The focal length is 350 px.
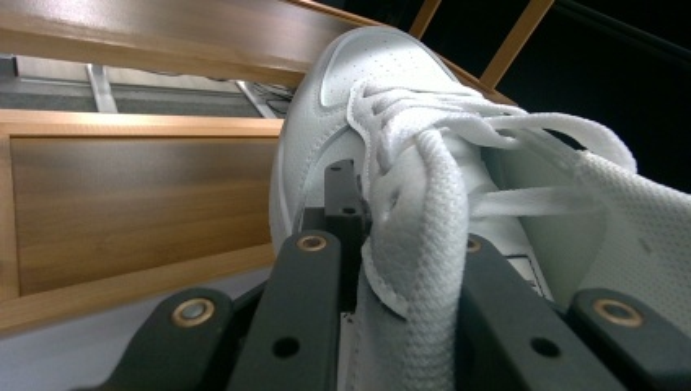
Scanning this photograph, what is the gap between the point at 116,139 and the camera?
1.234 ft

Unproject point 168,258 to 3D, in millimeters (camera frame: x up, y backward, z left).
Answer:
(-53, -290, 145)

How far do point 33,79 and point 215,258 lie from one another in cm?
165.1

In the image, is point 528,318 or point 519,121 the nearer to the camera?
point 528,318

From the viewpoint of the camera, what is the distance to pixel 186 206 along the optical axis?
34.2 cm

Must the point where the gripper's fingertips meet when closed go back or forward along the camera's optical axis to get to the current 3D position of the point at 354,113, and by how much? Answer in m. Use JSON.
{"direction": "forward", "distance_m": 0.035}

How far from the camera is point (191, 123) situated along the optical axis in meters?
0.456

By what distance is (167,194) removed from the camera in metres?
0.345

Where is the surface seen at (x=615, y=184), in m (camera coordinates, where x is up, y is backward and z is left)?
(0.002, -0.087, -0.067)

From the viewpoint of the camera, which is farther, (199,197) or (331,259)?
(199,197)

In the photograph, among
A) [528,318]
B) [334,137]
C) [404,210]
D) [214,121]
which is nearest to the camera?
[528,318]

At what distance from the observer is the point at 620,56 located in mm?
1020

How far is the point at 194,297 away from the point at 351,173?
0.061 m

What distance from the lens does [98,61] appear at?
0.521ft

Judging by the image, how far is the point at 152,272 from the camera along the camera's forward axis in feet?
0.891

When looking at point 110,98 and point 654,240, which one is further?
point 110,98

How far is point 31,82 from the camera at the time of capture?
1381 millimetres

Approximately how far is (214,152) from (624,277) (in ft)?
1.361

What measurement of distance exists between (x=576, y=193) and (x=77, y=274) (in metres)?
0.304

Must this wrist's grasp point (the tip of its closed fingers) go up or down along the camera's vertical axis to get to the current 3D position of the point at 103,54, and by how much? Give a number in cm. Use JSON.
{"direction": "up", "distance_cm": 7.0}

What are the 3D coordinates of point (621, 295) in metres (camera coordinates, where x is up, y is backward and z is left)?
(-0.018, -0.063, -0.050)

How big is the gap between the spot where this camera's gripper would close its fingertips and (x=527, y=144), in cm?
5.7

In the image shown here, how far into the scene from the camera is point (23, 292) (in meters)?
0.228

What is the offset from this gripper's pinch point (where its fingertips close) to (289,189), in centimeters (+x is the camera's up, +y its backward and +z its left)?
(0.9, -3.9, 3.4)

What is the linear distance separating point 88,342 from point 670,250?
0.959 feet

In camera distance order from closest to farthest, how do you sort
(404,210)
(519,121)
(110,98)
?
(404,210) < (519,121) < (110,98)
